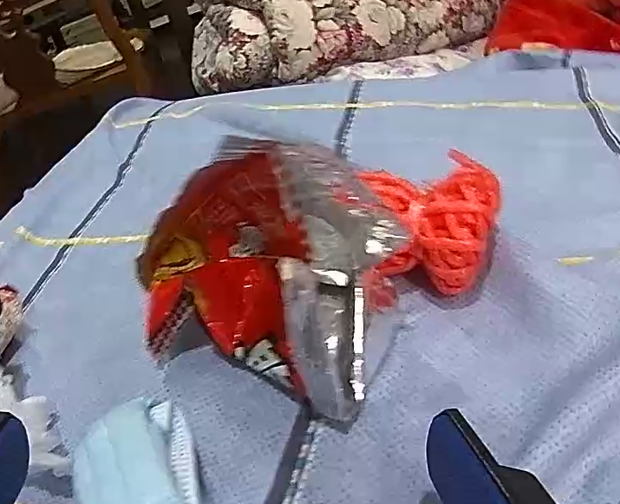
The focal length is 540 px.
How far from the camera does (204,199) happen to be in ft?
0.51

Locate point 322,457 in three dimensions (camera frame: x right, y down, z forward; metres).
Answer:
(0.005, 0.063, 0.156)

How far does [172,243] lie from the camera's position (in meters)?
0.19

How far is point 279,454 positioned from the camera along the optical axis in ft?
0.52

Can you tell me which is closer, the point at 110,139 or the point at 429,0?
the point at 110,139

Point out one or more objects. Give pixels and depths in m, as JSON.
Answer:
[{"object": "folded floral quilt", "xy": [367, 11], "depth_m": 0.888}]

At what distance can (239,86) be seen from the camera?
953 millimetres

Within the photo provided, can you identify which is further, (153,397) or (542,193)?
(542,193)

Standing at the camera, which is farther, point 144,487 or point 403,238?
point 403,238

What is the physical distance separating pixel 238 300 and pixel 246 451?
53mm

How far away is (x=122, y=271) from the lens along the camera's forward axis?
0.26 m

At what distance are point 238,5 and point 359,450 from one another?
954mm

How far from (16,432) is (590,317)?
176 mm

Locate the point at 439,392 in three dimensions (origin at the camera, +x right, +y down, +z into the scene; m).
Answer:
(0.043, 0.045, 0.167)

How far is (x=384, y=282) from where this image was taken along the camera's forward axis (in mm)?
187

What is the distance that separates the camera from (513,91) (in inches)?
13.17

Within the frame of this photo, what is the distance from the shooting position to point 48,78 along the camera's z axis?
2.968 ft

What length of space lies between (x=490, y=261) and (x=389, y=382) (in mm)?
61
